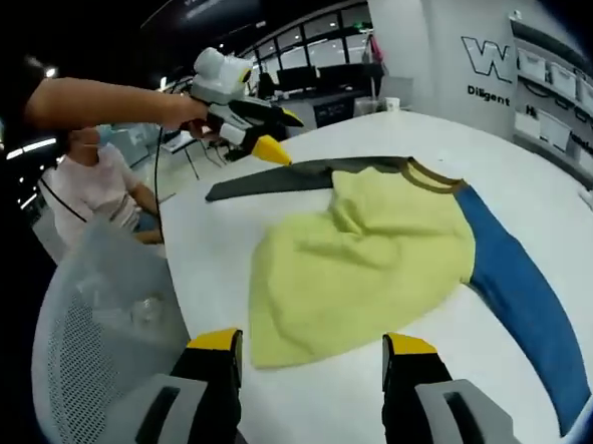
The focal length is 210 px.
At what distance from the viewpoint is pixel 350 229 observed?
0.861ft

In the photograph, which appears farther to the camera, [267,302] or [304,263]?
[304,263]

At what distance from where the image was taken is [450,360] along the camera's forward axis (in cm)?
12.3

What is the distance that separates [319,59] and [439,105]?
2.667 meters

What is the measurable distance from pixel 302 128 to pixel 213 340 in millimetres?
2453

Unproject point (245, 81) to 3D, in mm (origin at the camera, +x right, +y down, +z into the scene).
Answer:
(-73, -197, 243)

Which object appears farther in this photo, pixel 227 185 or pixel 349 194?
pixel 227 185

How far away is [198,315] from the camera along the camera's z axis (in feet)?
0.725

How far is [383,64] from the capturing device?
1869 millimetres

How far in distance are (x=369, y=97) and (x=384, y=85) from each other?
0.848 feet

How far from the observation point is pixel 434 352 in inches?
2.60

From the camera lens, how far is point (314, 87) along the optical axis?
8.536 feet

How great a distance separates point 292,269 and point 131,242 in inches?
10.75

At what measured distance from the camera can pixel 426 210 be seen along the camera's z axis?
0.278 m

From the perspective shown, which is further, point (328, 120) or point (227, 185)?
point (328, 120)

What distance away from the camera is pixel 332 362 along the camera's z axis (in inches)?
6.11

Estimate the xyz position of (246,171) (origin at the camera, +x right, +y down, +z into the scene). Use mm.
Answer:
(-131, -132, 537)

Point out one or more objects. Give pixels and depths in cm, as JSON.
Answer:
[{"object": "garment", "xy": [373, 252], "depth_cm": 24.3}]
